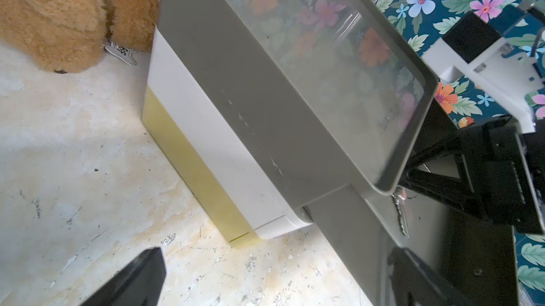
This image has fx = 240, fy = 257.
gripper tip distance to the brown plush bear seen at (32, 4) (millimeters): 283
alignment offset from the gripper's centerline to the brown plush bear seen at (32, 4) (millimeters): 214 left, then 82 up
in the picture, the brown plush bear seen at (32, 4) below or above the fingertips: above
